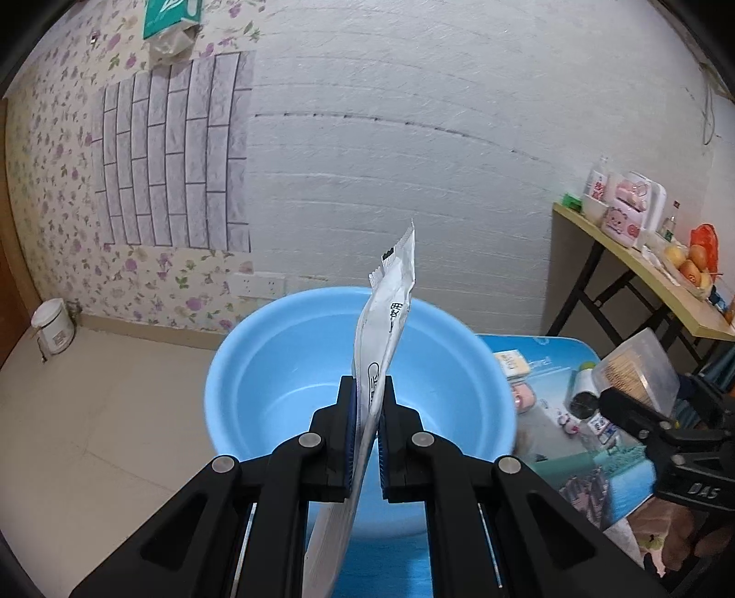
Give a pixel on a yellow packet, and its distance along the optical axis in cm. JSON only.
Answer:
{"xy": [512, 361], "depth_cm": 36.0}

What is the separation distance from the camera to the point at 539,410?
0.318 metres

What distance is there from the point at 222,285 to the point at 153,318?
42.7 centimetres

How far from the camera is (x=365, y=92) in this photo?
528 mm

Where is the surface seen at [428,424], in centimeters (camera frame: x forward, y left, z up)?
(28.8, -6.7, -12.3)

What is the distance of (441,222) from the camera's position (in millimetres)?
747

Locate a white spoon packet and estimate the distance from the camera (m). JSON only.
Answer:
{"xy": [391, 303], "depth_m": 0.123}

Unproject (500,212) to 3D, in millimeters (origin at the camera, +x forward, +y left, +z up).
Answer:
(723, -389, 289)

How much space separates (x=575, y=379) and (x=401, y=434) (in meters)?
0.458

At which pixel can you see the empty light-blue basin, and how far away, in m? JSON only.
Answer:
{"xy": [285, 368], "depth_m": 0.293}

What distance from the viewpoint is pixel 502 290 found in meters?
0.892

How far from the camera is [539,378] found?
0.369 metres

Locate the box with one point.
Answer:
(638,368)

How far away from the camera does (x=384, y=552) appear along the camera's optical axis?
0.177 meters

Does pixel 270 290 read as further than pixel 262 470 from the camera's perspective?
Yes

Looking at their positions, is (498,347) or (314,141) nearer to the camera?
(498,347)

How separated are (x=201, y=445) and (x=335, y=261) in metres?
0.754

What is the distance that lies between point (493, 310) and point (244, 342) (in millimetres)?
902

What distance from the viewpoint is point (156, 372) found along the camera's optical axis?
2.991 ft

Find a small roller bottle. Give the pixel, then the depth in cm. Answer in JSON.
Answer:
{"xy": [584, 395], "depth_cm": 29.4}

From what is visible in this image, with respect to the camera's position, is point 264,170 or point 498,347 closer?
point 498,347

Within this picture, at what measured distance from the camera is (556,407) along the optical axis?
0.323m

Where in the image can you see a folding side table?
(643, 262)
